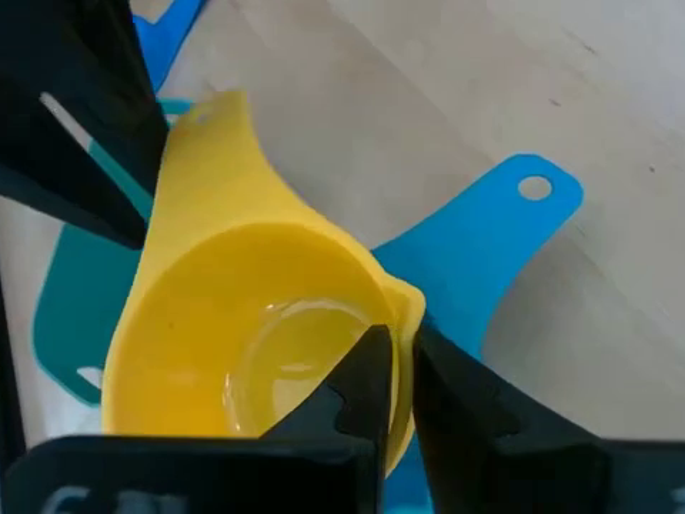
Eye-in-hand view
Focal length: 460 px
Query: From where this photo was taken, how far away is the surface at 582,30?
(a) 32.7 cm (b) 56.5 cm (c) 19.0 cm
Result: (c)
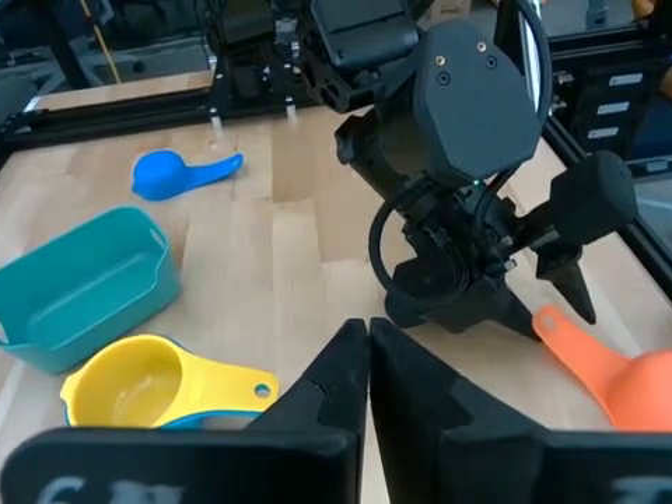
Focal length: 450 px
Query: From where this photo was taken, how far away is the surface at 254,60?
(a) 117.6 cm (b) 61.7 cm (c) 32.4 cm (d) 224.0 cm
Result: (b)
